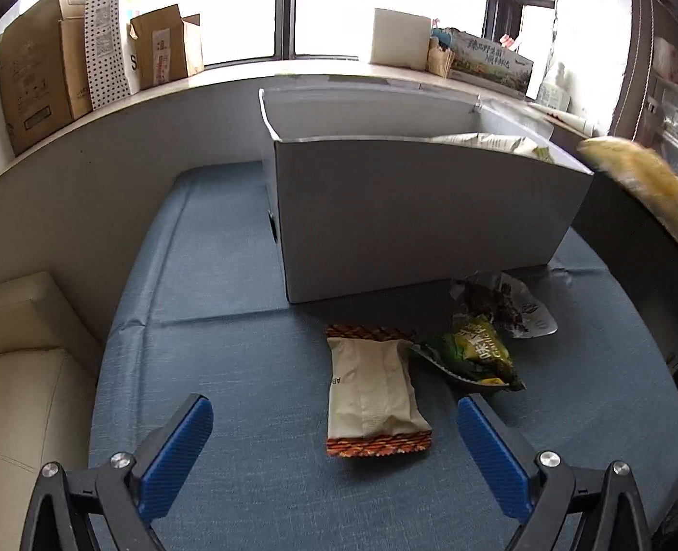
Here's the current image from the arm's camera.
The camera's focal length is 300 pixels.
1. What distance separates the white box at <418, 217> from the camera? Answer in a sentence.
Measured from the camera, the white box at <418, 217> is 7.4 in away.
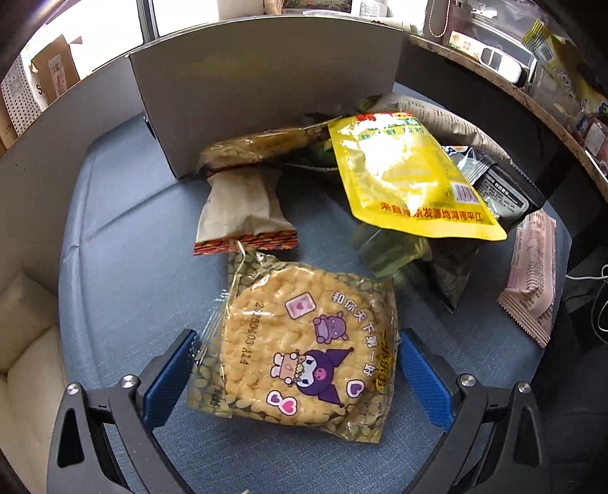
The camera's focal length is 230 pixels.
2. What distance separates the cracker pack at <300, 342> from the camera? Answer in a sentence.
Measured from the camera, the cracker pack at <300, 342> is 3.7 in away.
